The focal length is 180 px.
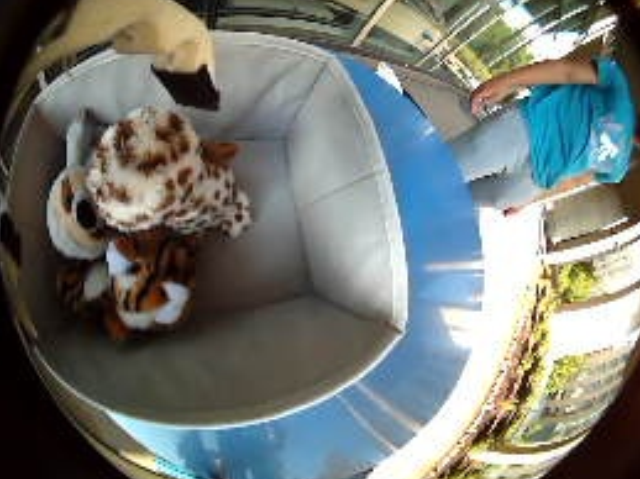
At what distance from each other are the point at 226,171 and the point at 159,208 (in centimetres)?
6.8

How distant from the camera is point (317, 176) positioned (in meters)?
0.18

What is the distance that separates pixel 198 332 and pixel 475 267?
642 millimetres

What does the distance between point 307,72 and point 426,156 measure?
0.39m

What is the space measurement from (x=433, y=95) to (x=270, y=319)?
3268 millimetres

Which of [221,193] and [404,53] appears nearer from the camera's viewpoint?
[221,193]

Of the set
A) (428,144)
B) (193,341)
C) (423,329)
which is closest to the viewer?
(193,341)

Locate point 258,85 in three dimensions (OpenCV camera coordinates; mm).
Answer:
(-61, -139, 131)

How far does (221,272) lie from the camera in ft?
0.64

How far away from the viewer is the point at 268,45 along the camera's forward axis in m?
0.09

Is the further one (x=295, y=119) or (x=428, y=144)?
(x=428, y=144)

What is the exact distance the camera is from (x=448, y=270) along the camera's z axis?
0.38 m

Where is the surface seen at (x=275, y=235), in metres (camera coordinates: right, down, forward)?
(-0.053, -0.003, 0.224)

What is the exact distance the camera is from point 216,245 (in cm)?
19.5

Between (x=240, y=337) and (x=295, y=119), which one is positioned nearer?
(x=240, y=337)

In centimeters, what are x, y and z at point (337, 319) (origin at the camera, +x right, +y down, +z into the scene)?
(1.3, 6.6, 15.0)

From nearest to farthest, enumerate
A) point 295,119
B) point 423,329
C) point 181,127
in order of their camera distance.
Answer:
point 181,127 < point 295,119 < point 423,329

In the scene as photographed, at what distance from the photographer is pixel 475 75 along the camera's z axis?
2.34 meters

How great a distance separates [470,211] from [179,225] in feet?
2.21

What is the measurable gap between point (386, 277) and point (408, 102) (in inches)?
21.07

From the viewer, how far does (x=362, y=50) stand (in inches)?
42.84

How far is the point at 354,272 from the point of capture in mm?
149

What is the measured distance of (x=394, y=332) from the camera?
10.6 cm
